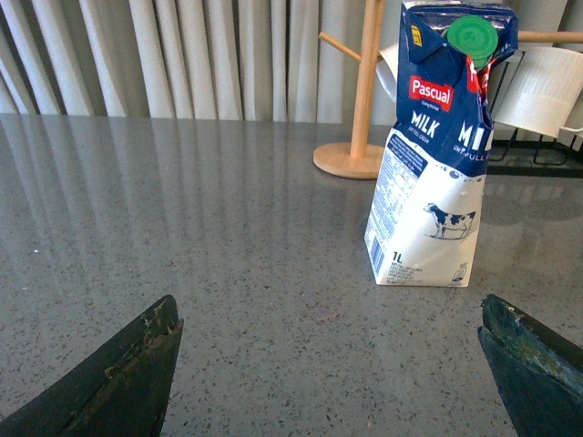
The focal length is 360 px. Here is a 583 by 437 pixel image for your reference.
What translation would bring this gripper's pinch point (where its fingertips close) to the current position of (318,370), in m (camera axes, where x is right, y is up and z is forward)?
(0.007, -0.066, 0.115)

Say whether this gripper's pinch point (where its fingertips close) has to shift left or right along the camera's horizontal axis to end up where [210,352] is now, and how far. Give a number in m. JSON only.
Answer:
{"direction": "left", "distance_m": 0.059}

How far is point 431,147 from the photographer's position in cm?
24.2

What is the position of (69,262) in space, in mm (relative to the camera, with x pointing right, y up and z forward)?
(-186, -32, 302)

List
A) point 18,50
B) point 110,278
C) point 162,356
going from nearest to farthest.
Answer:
point 162,356 < point 110,278 < point 18,50

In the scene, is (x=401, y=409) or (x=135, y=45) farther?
(x=135, y=45)

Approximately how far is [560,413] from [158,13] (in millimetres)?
763

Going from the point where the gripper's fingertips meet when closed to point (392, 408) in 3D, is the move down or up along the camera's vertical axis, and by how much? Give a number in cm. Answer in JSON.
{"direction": "down", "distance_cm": 7.9}

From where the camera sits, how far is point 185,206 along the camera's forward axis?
40.1 centimetres

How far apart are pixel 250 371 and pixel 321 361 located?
4.4 cm

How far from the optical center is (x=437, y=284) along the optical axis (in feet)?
0.94

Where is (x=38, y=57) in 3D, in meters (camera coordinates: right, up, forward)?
(-0.485, 0.318, 0.689)

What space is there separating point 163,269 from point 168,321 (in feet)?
0.73

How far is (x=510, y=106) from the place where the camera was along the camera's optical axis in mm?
472

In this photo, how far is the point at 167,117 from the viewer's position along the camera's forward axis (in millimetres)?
734

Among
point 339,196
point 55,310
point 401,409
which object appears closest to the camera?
point 401,409

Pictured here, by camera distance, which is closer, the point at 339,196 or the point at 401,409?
the point at 401,409

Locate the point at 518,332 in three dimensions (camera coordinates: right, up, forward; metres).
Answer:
(0.052, -0.025, 0.083)

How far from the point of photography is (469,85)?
20.2 centimetres

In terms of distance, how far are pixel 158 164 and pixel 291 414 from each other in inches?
16.33

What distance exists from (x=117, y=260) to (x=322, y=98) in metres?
0.53

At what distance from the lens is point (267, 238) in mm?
346

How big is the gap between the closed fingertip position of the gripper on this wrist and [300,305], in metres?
0.17

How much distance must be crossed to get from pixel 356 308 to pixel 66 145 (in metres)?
0.54

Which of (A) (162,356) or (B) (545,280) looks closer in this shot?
(A) (162,356)

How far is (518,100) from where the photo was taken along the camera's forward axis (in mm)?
464

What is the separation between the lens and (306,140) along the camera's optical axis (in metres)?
0.63
